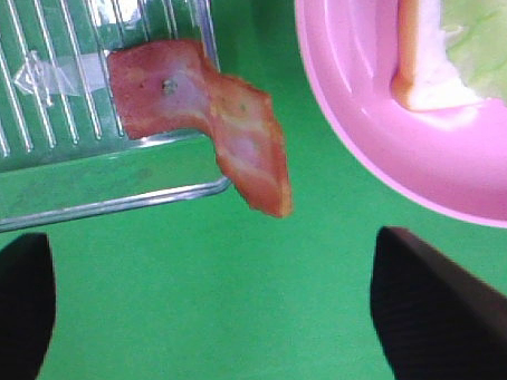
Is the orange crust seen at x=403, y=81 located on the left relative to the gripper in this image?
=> Nope
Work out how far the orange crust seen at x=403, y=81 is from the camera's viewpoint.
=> I'd estimate 0.232 m.
